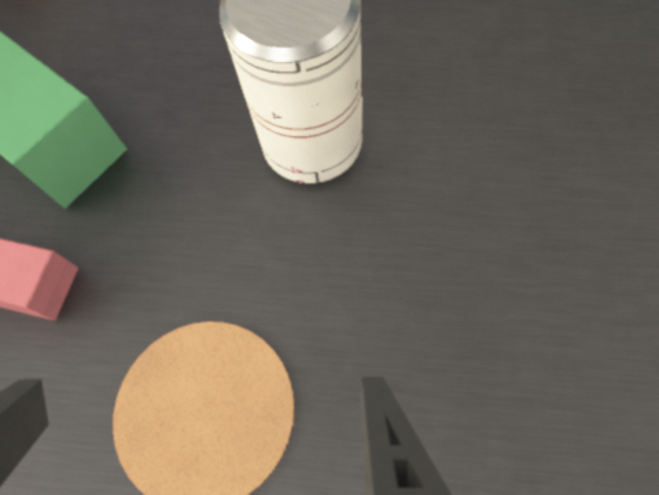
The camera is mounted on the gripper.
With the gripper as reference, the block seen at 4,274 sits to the left.
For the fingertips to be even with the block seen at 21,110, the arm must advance 23.0 cm.
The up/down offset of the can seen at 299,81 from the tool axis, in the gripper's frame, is 6.4 cm up.
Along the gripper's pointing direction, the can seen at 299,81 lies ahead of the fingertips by 17.4 cm.
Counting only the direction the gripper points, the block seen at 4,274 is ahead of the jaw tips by 19.8 cm.
